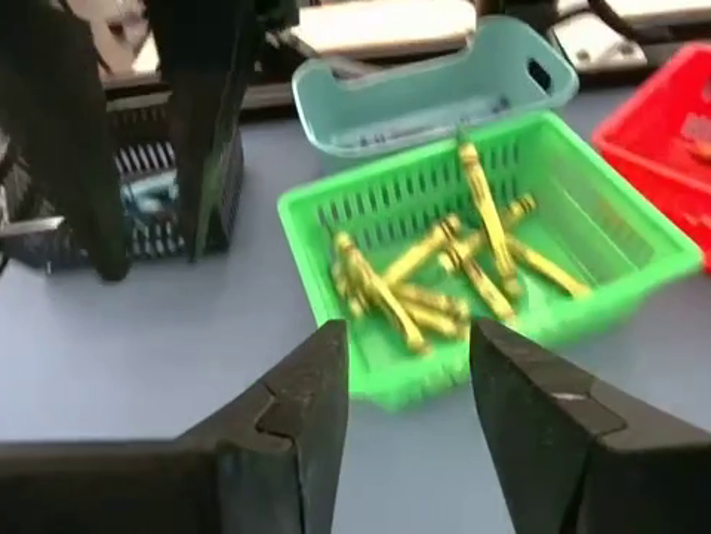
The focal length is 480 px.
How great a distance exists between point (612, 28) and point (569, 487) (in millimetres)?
363

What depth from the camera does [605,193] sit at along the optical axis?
8.76 inches

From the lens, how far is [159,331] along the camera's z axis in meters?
0.269

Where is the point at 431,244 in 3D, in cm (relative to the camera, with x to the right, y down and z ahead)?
(4.0, -1.2, 25.2)

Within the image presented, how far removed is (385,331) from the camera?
0.808 feet

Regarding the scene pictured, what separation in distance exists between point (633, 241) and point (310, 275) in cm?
14.4

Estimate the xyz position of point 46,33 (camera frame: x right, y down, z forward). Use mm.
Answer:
(-73, -55, 113)

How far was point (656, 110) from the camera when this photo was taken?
0.262 meters

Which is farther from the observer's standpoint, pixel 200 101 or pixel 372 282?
pixel 372 282

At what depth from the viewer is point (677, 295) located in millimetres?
237

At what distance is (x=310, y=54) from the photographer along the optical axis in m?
0.336

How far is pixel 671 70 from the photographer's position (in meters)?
0.256

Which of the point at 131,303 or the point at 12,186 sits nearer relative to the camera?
the point at 131,303

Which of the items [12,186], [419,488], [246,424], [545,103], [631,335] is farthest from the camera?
[12,186]

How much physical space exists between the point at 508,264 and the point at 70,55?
7.77 inches

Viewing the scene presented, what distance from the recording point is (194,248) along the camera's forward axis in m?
0.128

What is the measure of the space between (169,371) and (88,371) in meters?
0.047
